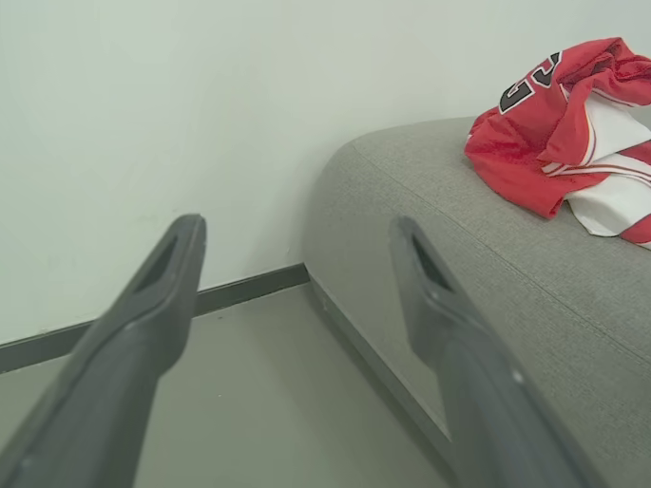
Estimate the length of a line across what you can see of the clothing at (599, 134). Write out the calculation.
Physical size ≈ 19.2 cm
Endpoints: (573, 210), (629, 49)
Size in pixels = √((629 - 573)² + (210 - 49)²) = 170 px
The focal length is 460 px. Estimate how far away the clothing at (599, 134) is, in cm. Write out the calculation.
Distance from the camera = focal length × physical size / size in pixels = 460 × 19.2 / 170 = 52.0 cm
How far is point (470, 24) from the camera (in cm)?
78.8
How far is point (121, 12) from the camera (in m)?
0.518
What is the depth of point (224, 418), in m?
0.649
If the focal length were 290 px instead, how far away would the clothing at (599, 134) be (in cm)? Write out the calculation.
Distance from the camera = focal length × physical size / size in pixels = 290 × 19.2 / 170 = 32.8 cm
